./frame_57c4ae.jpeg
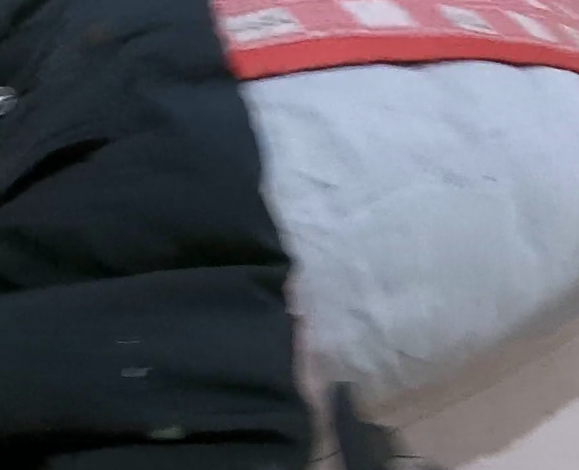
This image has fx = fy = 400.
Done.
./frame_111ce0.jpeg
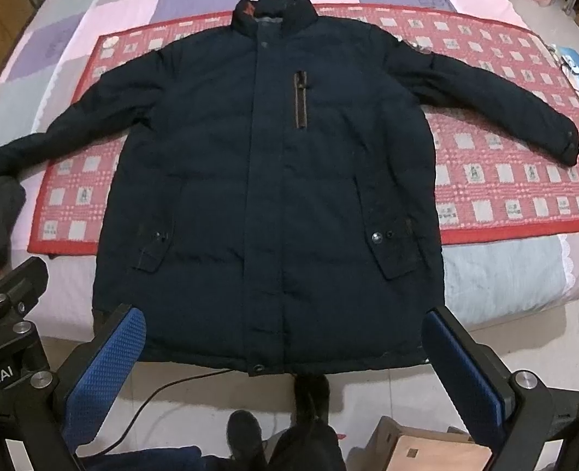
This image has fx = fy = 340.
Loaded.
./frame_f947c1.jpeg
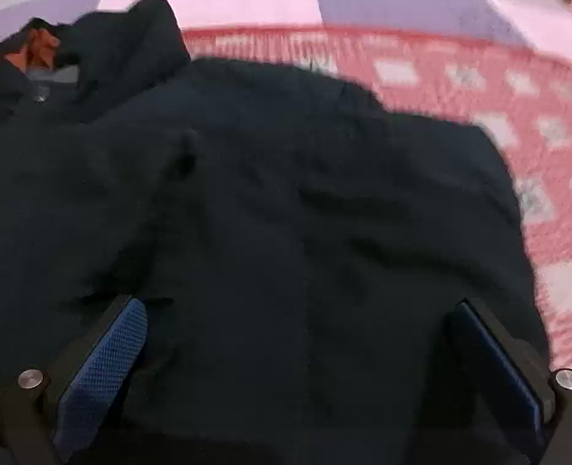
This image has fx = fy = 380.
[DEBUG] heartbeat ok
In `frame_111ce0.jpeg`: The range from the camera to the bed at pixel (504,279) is 53.9 centimeters.
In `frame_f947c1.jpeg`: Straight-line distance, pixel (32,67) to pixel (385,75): 35.3 centimeters.
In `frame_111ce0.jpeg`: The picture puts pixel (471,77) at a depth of 59.5 centimeters.
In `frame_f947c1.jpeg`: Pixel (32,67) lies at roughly 27.8 centimeters from the camera.
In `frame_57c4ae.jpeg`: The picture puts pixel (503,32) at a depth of 24.3 centimeters.
